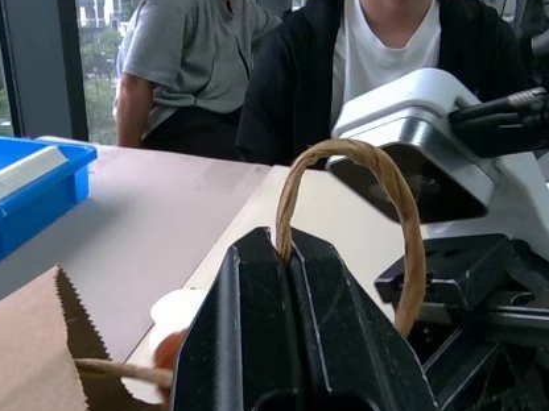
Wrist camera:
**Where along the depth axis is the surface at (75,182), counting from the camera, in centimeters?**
Approximately 55 centimeters

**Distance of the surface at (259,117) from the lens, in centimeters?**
Approximately 91 centimeters

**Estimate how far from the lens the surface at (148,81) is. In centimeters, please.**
Approximately 119 centimeters

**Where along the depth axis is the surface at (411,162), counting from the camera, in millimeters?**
Approximately 141 millimeters

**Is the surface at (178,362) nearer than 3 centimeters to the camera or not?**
Nope

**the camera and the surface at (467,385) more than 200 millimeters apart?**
Nope

